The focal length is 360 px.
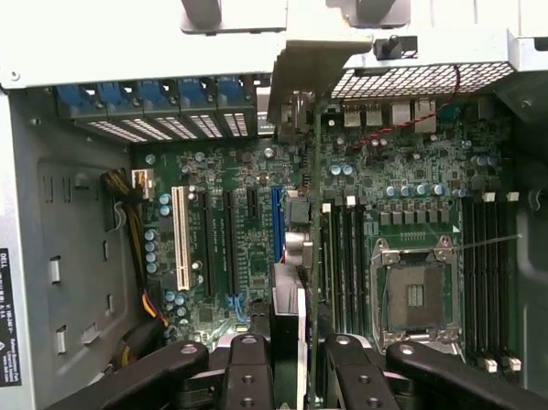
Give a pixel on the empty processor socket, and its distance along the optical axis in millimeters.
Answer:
(415, 295), 314 millimeters

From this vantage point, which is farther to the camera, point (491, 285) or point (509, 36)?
point (491, 285)

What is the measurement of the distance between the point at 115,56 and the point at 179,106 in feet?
0.152

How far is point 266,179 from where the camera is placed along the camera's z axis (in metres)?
0.306

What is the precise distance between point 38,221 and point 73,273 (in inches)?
1.76

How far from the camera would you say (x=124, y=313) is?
27.3 cm

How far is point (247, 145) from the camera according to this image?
1.004 feet

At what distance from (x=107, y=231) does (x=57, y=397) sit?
0.355 ft

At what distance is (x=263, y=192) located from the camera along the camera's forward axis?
0.308 meters

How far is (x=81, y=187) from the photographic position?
21.9 cm

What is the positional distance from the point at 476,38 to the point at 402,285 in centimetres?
21.0

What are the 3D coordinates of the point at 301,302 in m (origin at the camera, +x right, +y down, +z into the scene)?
(0.010, 0.035, 0.129)

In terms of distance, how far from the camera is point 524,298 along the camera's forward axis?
0.311 metres

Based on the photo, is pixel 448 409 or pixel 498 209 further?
pixel 498 209

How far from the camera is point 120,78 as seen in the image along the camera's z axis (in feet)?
0.510

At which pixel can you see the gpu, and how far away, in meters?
(290, 295), 0.135 meters

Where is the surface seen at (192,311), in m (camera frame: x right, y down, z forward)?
(-0.070, 0.092, 0.308)

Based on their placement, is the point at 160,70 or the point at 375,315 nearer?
the point at 160,70

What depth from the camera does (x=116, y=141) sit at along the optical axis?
0.902 ft

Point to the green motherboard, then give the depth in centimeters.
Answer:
[231, 212], 30.3 centimeters
